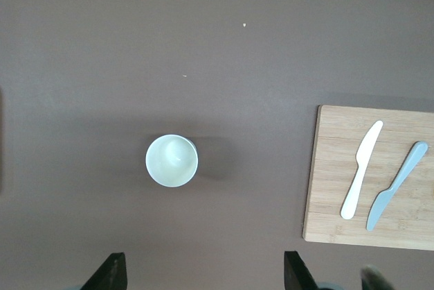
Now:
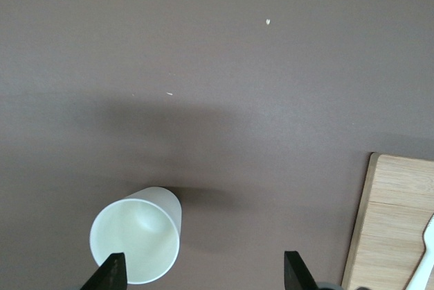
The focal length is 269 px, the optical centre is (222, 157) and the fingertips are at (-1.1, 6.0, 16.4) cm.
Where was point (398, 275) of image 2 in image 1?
[342, 185]
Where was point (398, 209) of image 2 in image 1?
[338, 140]
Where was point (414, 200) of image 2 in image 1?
[348, 134]
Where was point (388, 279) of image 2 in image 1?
[336, 188]
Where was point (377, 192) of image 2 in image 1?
[323, 130]
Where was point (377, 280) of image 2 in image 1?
[329, 190]
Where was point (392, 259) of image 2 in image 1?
[337, 174]
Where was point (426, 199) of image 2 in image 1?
[355, 132]
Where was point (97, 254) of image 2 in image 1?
[151, 172]
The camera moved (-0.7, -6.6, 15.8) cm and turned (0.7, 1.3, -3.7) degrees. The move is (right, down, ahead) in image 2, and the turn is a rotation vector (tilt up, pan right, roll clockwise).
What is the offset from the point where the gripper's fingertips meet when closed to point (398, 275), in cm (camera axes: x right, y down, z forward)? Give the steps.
Same point in image 1: (342, 185)
Lens distortion: small
Corrected for the turn = (342, 185) rotated by (-0.7, -1.3, 3.7) degrees = (333, 195)
Shift in y = 195 - 275 = -80 px
Pixels from centre = 195 - 157 = 38 px
Depth = (focal length * move down - pixels from centre * move ahead) / shift = (269 * (-6.6) - 38 * 15.8) / (-80) = (-1775.4 - 600.4) / (-80) = -2375.8 / (-80) = 29.7 cm
Right of the camera ~ 19.7 cm
Down from the camera ~ 13.2 cm
Offset = (right, down, depth) - fingertips = (19.7, 13.2, 29.7) - (-1.1, 6.0, 16.4) = (20.8, 7.2, 13.3) cm
Between the fingers? no
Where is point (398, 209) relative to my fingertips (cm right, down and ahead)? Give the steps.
Same point in image 1: (338, 140)
Lens distortion: small
Corrected for the turn = (338, 140) rotated by (-0.7, -1.3, 3.7) degrees = (332, 151)
Shift in x = 332 - 398 = -66 px
Pixels from centre = 332 - 222 = 110 px
Depth = (focal length * move right - pixels from centre * move ahead) / shift = (269 * (-0.7) - 110 * 15.8) / (-66) = (-188.3 - 1738) / (-66) = -1926.3 / (-66) = 29.2 cm
Right of the camera ~ 19.3 cm
Down from the camera ~ 5.6 cm
Offset = (right, down, depth) - fingertips = (19.3, 5.6, 29.2) - (-1.1, 6.0, 16.4) = (20.4, -0.4, 12.8) cm
Between the fingers? no
